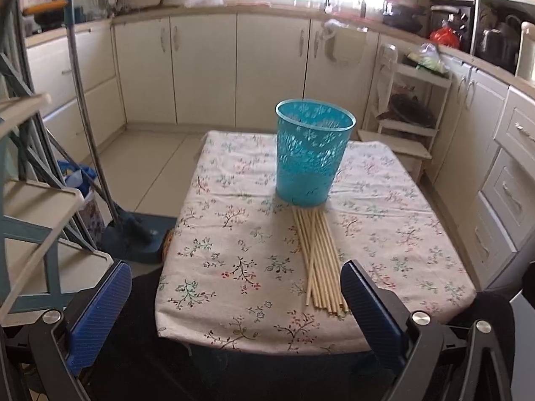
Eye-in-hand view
(1) 9 inches wide hole, the teal basket pass or not
Return a boolean.
Solution: true
(2) how far apart the white floral cloth at pixel column 234, row 276 and the teal basket at pixel column 314, row 131
Tell me briefly.
Solution: Somewhere around 9.1 inches.
